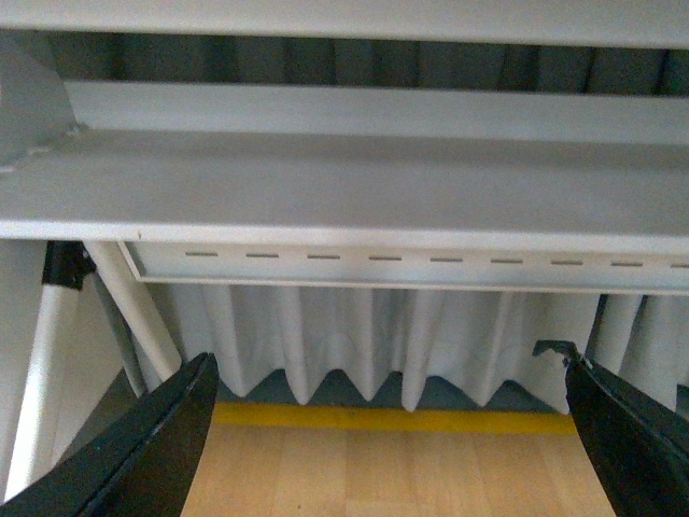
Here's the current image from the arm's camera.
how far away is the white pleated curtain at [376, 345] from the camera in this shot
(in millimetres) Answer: around 729 millimetres
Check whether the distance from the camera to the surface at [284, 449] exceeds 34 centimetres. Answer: yes
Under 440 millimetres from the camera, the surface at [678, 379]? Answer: no
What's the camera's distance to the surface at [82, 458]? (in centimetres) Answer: around 6.7 centimetres
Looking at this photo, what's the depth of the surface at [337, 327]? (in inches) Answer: around 29.2 inches
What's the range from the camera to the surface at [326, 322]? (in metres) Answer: around 0.752 metres
